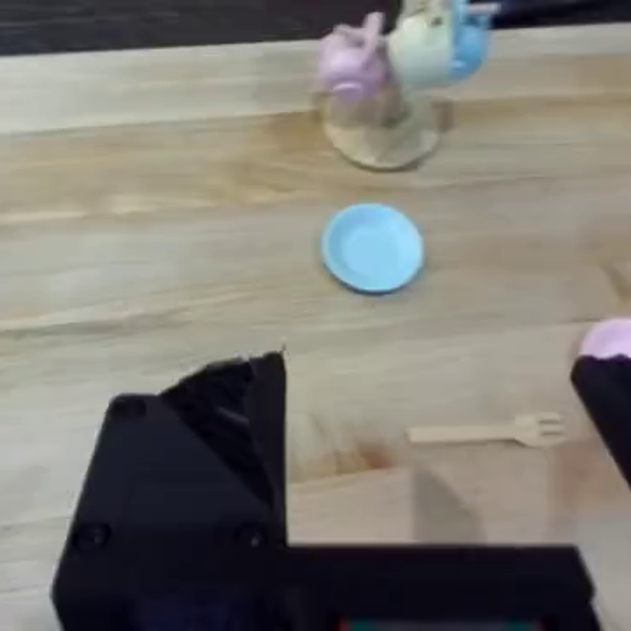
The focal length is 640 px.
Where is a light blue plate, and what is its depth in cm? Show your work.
Pixel: (370, 246)
Edges: (319, 248), (423, 248)
Apparent size = 423 - 319 = 104 px
Physical size ~ 8.2 cm
Distance from the camera = focal length * physical size / apparent size = 640 * 8.2 / 104 = 50.5 cm
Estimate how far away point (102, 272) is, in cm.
48.9
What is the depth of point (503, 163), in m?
0.558
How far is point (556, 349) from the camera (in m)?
0.486
